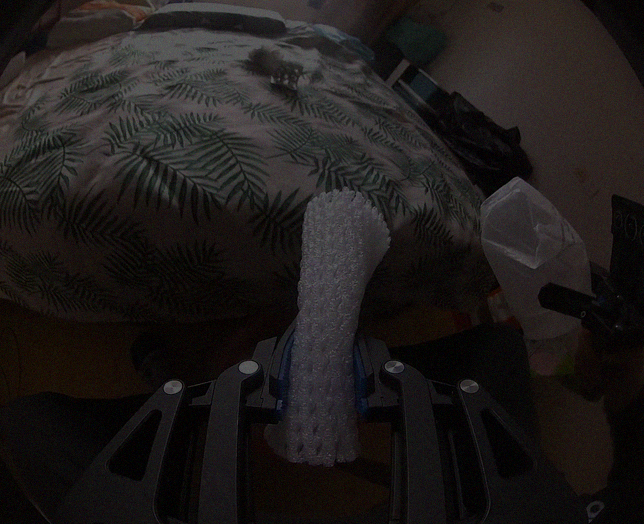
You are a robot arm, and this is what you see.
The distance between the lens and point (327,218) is 0.121 m.
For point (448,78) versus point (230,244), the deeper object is point (448,78).
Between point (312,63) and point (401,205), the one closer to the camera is point (401,205).
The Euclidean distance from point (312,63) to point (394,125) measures 0.321 m.
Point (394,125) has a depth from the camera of 0.503 m.
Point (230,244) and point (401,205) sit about 0.224 m from each other.
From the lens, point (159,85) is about 0.254 m away.
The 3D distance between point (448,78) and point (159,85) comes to 2.013 m.
